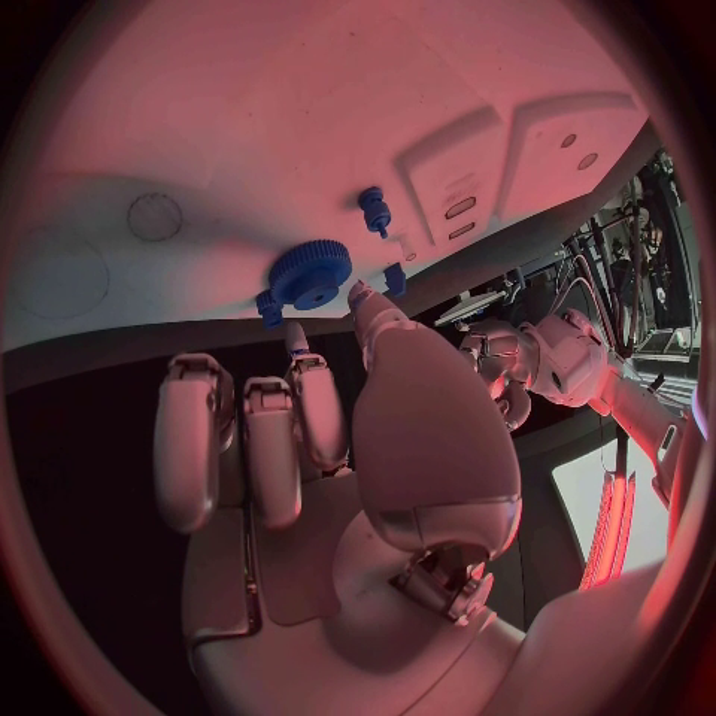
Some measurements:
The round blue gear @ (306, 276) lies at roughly 124mm from the camera.
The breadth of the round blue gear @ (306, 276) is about 55mm.
